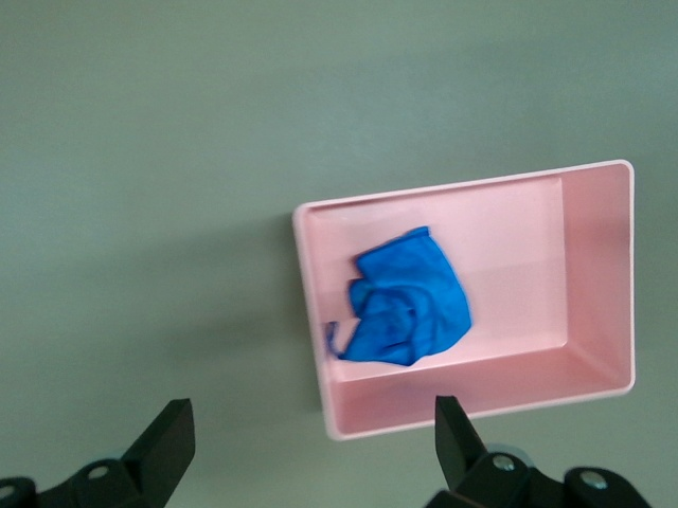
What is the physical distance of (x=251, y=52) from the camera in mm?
439

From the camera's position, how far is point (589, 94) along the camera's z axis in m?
0.466

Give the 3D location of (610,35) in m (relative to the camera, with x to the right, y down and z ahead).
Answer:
(0.301, -0.247, 0.455)

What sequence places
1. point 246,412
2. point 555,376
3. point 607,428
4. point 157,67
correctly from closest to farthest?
point 157,67 < point 555,376 < point 246,412 < point 607,428

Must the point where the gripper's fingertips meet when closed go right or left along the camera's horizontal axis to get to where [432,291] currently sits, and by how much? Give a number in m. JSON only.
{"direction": "right", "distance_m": 0.115}

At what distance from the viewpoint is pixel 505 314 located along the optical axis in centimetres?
51.1

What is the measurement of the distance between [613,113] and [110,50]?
22.25 inches

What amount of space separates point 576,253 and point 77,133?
22.79 inches

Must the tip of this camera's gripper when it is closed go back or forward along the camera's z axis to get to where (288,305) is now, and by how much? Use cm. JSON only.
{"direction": "forward", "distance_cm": 33.1}

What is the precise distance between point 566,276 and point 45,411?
2.184 ft

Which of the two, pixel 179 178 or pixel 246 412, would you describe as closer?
pixel 179 178

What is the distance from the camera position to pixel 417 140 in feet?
1.525

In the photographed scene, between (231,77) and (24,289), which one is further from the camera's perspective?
(24,289)

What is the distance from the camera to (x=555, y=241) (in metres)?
0.495

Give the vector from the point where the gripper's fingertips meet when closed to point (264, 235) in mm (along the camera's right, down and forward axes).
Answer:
(-79, -83, 313)

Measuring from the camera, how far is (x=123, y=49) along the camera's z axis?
16.98 inches

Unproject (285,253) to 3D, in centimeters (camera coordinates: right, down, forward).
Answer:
(-6.6, -0.3, 48.2)

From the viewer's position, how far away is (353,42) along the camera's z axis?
442mm

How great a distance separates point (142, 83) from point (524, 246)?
47.4 centimetres

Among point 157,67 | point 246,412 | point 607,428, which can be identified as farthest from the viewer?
point 607,428

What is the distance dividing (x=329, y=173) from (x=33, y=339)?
1.328 feet

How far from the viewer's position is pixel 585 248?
0.458 meters

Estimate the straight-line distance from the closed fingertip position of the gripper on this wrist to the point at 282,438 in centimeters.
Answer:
41.0

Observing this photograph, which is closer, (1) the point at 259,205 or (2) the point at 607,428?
(1) the point at 259,205

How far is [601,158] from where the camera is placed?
480 mm

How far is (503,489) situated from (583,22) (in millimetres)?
528

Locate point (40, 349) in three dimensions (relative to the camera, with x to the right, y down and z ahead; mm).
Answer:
(-361, 113, 487)
